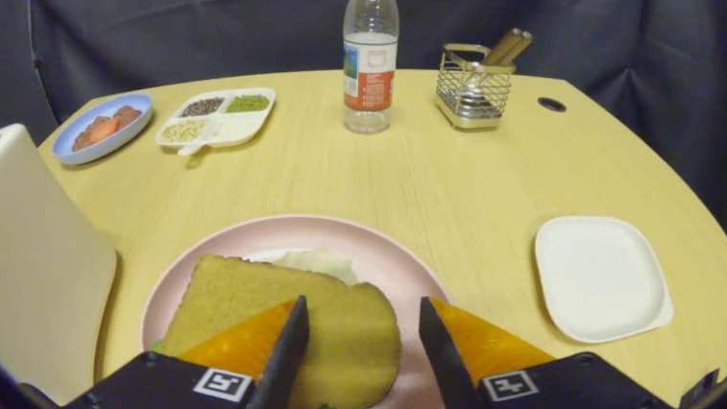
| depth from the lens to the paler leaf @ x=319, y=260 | 0.227 metres |
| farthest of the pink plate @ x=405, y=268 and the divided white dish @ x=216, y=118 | the divided white dish |
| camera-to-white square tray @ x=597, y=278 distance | 0.207 metres |
